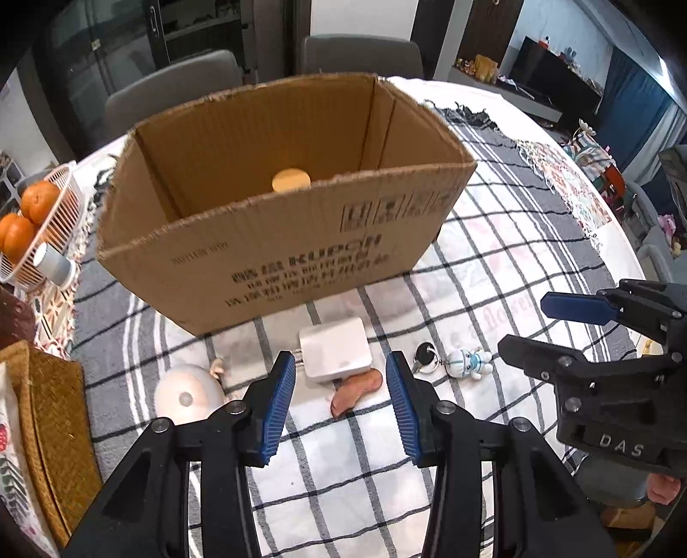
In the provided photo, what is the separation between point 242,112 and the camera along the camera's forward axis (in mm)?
181

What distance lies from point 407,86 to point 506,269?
1.761ft

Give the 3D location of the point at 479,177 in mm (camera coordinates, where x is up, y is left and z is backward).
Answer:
(186, -227, -358)

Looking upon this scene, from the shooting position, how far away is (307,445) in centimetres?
19.7

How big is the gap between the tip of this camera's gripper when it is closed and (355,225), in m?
0.078

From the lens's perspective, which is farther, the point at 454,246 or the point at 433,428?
the point at 454,246

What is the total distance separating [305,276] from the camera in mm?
193

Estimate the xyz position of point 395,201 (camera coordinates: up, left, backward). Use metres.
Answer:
(0.052, -0.032, -0.144)

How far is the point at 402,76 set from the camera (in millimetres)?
561

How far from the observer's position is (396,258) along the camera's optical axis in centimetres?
22.3

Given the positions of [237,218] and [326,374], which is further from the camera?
[326,374]

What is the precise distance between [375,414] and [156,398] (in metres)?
0.195

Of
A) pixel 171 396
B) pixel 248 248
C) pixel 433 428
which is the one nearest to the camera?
pixel 433 428

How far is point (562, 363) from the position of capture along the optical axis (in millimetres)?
81

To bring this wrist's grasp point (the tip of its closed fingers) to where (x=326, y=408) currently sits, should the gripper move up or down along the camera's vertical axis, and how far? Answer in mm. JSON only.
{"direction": "down", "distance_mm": 66}

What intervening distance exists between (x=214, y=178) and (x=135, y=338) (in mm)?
190

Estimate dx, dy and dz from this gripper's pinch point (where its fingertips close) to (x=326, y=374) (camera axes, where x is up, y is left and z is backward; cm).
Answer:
(-2.9, 1.0, -6.7)

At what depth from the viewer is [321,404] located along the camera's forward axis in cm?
21.3

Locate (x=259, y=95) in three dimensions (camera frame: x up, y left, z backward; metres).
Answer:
(0.168, 0.069, -0.172)

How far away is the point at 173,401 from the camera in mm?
171

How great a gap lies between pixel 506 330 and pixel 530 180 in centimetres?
34.4

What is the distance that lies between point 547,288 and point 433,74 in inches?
123.30

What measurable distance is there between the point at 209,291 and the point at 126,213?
0.276 ft

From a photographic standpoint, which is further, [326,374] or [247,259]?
[326,374]

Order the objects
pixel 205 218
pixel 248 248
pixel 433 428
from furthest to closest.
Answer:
pixel 248 248, pixel 205 218, pixel 433 428

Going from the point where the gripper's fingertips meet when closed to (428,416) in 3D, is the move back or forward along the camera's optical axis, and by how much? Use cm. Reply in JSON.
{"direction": "back", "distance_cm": 5.6}

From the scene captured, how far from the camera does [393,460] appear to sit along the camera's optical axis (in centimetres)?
19.6
